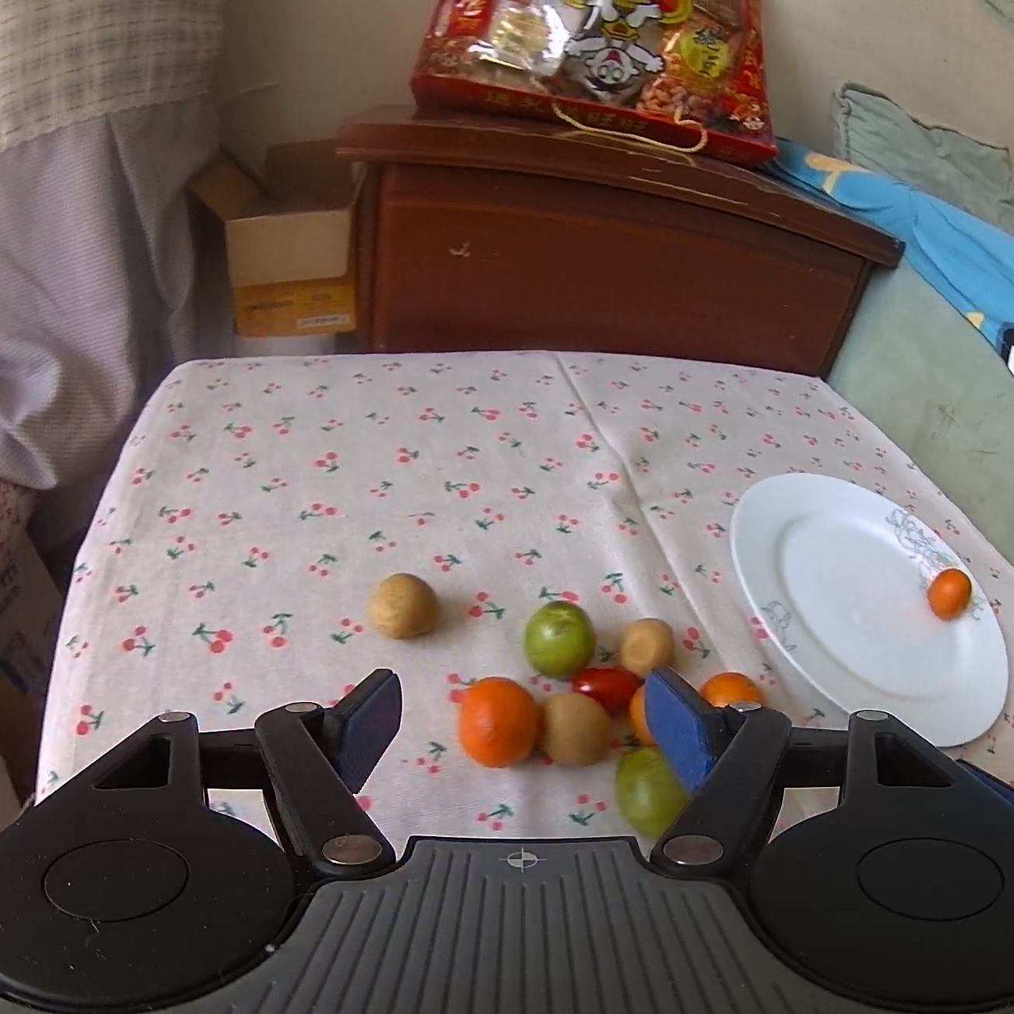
**Does the left side of the frame lie nearer to the white plate near [873, 624] than the right side does?**
no

**If I add a logo on one half, which half keeps it off the part of the cardboard box near [288, 258], left or right?**
right

